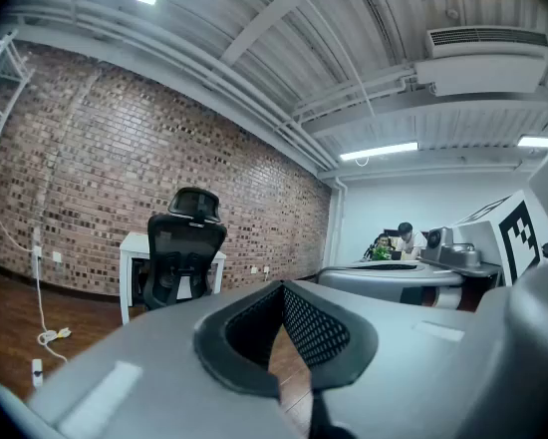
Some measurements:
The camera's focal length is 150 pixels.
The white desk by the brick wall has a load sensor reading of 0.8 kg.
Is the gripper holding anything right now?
No, nothing can be seen held in the gripper.

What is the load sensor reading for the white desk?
The load sensor reading for the white desk is 0.8 kg.

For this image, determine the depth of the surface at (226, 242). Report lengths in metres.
1.84

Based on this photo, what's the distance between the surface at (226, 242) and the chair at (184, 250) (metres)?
0.97

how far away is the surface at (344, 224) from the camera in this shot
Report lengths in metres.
3.23

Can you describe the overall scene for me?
This is a wide-angle indoor view of an office-like room with a brick wall, a wooden floor and a pale ceiling with exposed pipes and strip lights. A dark office chair stands by a white desk near the wall, and people are visible in the background on the right. Large smooth grey surfaces, with a black-edged opening between them, fill the foreground.

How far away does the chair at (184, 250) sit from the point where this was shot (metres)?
0.88

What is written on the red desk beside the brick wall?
The desk is white, and no writing is visible on it.

